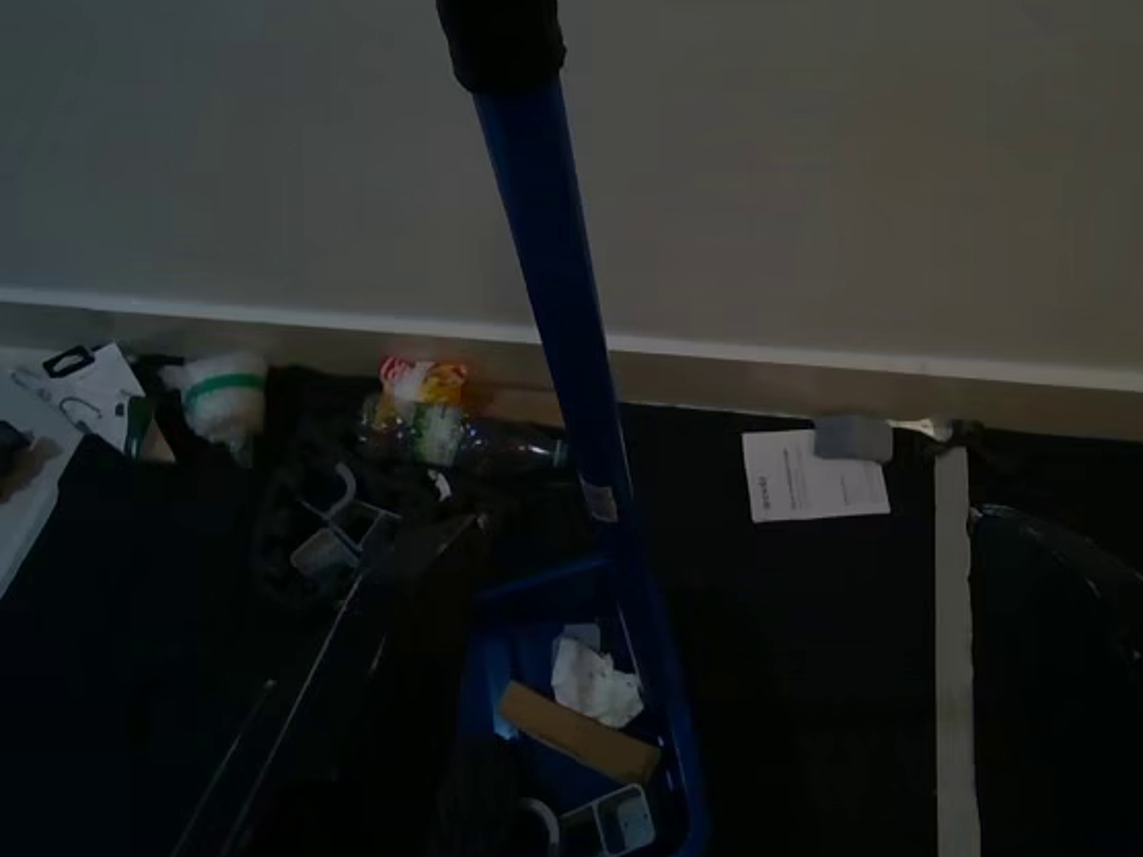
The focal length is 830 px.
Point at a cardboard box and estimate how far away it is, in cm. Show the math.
Pixel: (591, 742)
Edge pixels: (502, 702), (652, 771)
Size in pixels = sqrt((652 - 502)^2 + (771 - 702)^2) = 165 px
True size ≈ 14.0 cm
Distance = focal length * true size / size in pixels = 830 * 14.0 / 165 = 70.4 cm
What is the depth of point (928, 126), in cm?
55.3
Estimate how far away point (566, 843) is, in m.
0.659
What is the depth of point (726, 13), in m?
0.504
